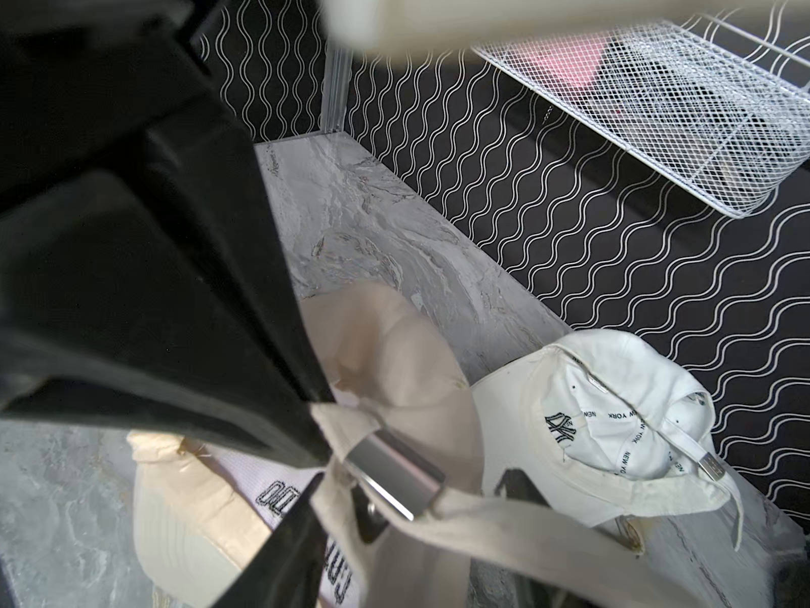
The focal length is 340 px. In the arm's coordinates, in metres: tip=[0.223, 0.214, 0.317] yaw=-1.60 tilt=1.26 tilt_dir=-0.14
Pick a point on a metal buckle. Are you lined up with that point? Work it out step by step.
Metal buckle: pixel (392, 474)
Where the gripper would land, going straight down: (424, 491)
Offset right in the picture ≈ -0.014 m
Offset up in the picture ≈ -0.003 m
Picture right, in the arm's axes = (cos(yaw), sin(yaw)) = (cos(-1.60), sin(-1.60)) = (-0.029, -1.000)
Picture up, in the arm's axes = (-sin(yaw), cos(yaw)) = (1.000, -0.029)
Move = offset right × picture right + offset up × picture up = -0.014 × (-0.029, -1.000) + (-0.003) × (1.000, -0.029) = (-0.003, 0.014) m
Goal = tip + move = (0.223, 0.214) + (-0.003, 0.014) = (0.220, 0.228) m
Length of the move = √((-0.003)² + 0.014²) = 0.014 m
Lined up (within 0.02 m)? 0.014 < 0.02, so yes
